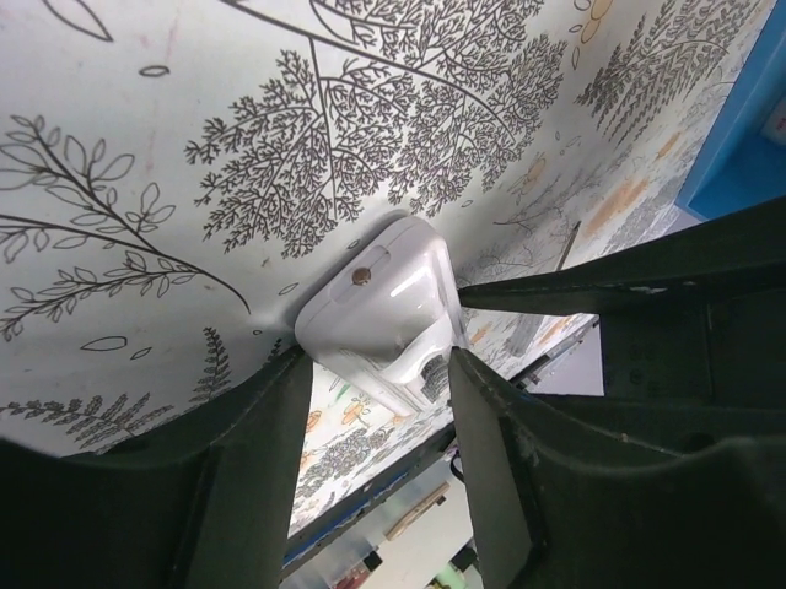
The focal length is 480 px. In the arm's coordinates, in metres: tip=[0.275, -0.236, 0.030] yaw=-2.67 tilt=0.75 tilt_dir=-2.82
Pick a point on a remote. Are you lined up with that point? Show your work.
Remote: at (381, 307)
Going straight down, the gripper lands at: (379, 357)
Offset right in the picture ≈ 0.003 m
Offset up in the picture ≈ 0.023 m
Picture right, in the arm's axes = (cos(yaw), sin(yaw)) = (cos(-2.67), sin(-2.67)) = (-0.891, -0.454)
Picture up, in the arm's axes = (-sin(yaw), cos(yaw)) = (0.454, -0.891)
Move = offset right × picture right + offset up × picture up = 0.003 × (-0.891, -0.454) + 0.023 × (0.454, -0.891) = (0.008, -0.022) m
New position = tip + move = (0.275, -0.236) + (0.008, -0.022) = (0.283, -0.258) m
Length of the move = √(0.008² + (-0.022)²) = 0.023 m
Lined up (within 0.02 m)? 0.023 ≥ 0.02, so no
